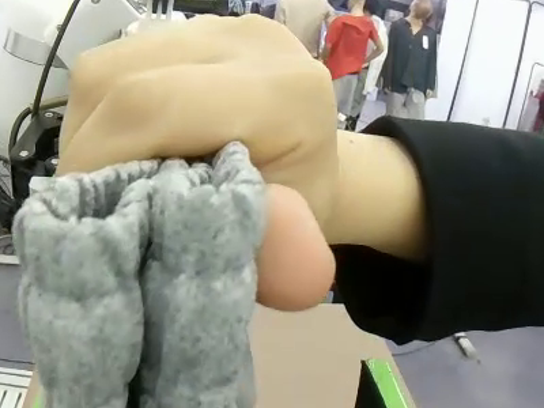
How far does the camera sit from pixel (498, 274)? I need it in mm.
214 mm.
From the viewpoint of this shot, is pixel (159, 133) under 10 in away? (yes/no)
Yes.
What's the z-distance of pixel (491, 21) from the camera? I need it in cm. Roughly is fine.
517 cm.
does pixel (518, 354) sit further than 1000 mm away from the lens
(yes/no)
Yes.
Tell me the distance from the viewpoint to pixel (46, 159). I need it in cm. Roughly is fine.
24 cm.
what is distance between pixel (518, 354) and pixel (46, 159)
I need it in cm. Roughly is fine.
260 cm.
